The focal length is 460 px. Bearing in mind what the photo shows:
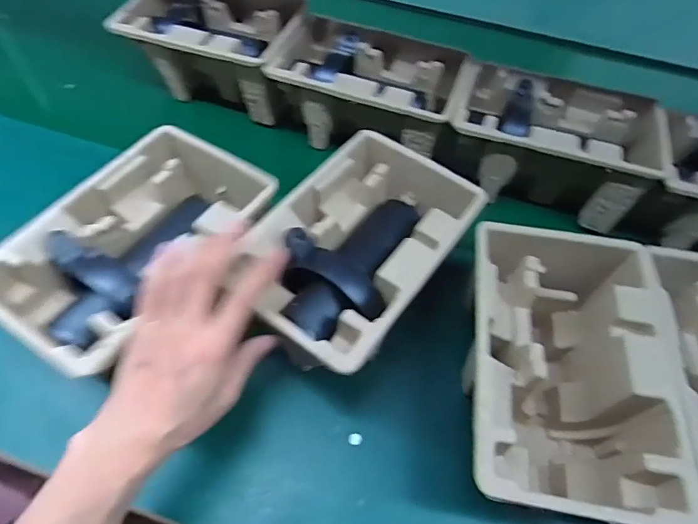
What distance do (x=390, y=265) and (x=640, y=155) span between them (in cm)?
34.0

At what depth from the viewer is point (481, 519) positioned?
14.51 inches

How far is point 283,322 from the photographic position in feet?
1.121

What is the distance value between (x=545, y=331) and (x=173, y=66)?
55.7 cm

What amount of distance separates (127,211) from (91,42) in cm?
151.9

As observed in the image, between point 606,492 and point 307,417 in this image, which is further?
point 307,417

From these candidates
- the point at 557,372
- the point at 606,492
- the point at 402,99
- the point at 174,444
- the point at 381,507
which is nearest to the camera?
the point at 174,444

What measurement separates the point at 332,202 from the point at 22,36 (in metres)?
1.686

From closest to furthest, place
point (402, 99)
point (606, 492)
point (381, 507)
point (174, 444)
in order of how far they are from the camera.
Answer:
point (174, 444) → point (606, 492) → point (381, 507) → point (402, 99)

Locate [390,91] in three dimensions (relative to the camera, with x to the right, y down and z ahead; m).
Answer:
(0.047, -0.194, 0.518)

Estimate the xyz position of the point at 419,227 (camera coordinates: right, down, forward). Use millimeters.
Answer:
(63, -31, 405)

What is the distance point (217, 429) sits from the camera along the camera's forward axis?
0.410m

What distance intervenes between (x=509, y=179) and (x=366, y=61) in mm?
231

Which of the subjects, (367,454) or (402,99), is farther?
(402,99)

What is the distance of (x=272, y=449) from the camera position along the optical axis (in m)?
0.409

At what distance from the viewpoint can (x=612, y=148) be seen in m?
0.469

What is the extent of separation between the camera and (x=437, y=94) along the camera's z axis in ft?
1.884

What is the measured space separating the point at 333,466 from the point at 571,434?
20.9 cm

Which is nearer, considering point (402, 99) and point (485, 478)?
point (485, 478)

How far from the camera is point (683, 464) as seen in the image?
0.300 meters

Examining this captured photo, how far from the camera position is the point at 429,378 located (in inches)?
16.57

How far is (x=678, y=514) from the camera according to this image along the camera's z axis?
285 millimetres

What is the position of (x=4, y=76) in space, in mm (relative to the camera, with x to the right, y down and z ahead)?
(-1026, -553, 1359)
